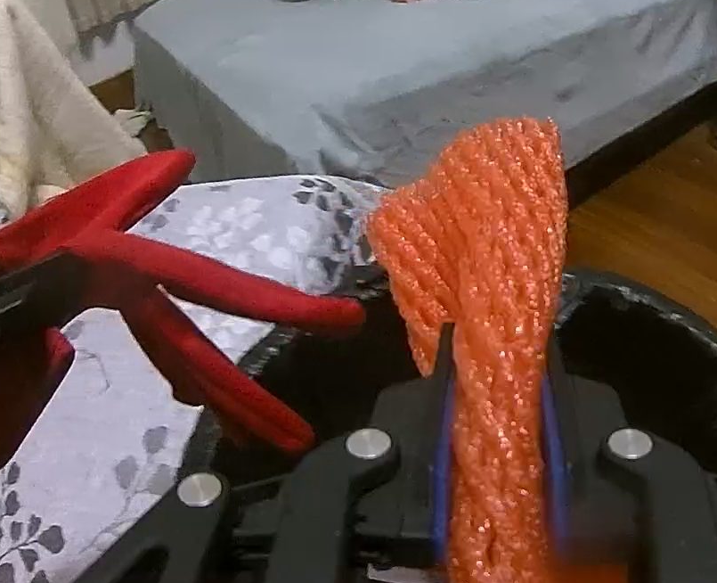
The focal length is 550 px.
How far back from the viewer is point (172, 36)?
4.834 ft

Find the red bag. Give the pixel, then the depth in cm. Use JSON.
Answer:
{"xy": [171, 266], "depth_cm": 16.6}

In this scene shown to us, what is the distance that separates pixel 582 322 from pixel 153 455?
0.969 feet

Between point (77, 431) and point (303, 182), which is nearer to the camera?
point (77, 431)

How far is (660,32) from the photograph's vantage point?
1035 millimetres

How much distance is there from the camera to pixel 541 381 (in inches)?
3.80

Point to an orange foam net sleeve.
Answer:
(492, 266)

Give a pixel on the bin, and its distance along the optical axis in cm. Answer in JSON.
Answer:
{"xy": [714, 373], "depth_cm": 27.0}

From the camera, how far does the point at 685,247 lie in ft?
3.333

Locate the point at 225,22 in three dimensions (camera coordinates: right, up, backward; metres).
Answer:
(-0.412, 0.728, -1.389)

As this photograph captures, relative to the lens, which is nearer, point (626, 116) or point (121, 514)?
point (121, 514)

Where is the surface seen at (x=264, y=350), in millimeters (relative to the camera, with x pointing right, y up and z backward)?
(-59, -38, -340)

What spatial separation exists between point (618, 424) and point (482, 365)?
0.093 feet

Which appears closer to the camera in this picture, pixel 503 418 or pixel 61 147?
pixel 503 418

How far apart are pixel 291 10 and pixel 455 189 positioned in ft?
4.754

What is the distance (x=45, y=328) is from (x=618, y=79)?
118.5 cm

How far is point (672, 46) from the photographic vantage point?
1.068 m

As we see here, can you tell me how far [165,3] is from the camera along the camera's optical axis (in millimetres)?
1848

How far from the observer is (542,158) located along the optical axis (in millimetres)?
129

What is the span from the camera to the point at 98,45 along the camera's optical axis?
230.1 centimetres
